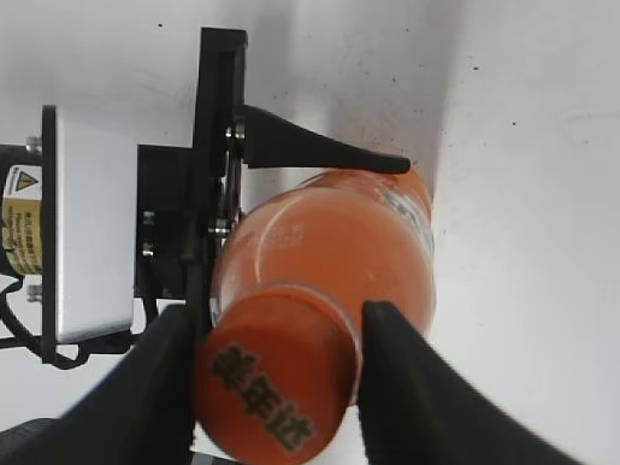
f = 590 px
The cap at pixel (273, 383) and the spot at (282, 184) differ in depth, and the closer of them is the cap at pixel (273, 383).
The depth at the spot at (417, 418) is 8.0 cm.
The spot at (142, 39) lies at roughly 34.1 cm from the camera.
